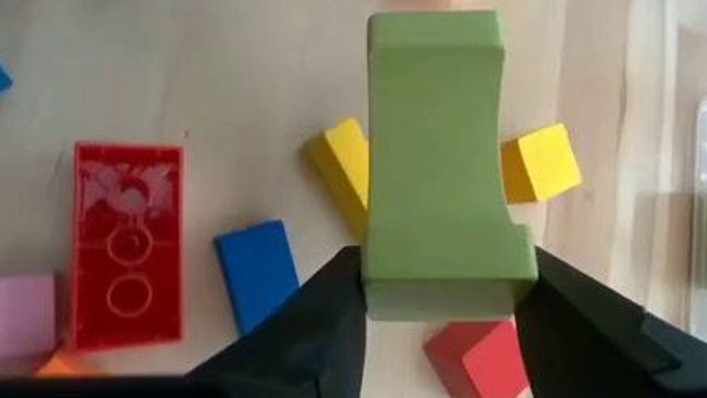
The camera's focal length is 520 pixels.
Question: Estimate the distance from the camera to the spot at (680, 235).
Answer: 11.8 inches.

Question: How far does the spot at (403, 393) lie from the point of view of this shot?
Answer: 8.8 inches.

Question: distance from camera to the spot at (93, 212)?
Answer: 6.6 inches.

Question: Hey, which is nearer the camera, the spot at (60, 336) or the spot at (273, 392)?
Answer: The spot at (273, 392).

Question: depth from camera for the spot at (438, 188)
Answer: 3.7 inches.

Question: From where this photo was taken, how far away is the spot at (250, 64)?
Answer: 8.3 inches.

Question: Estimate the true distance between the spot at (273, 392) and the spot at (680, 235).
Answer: 12.8 inches.

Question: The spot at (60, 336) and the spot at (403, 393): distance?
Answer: 5.2 inches.

